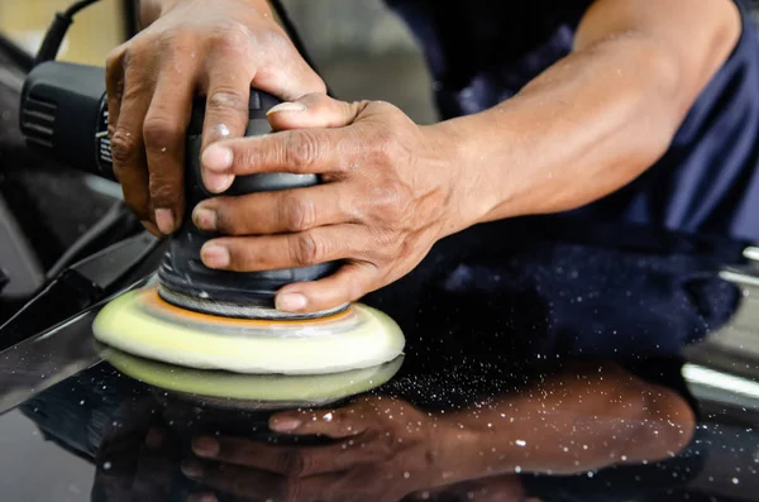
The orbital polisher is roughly 13.7 cm across.
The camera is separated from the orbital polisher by 68.8 cm.
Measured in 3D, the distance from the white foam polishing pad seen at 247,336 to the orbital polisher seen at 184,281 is 5.4 cm.
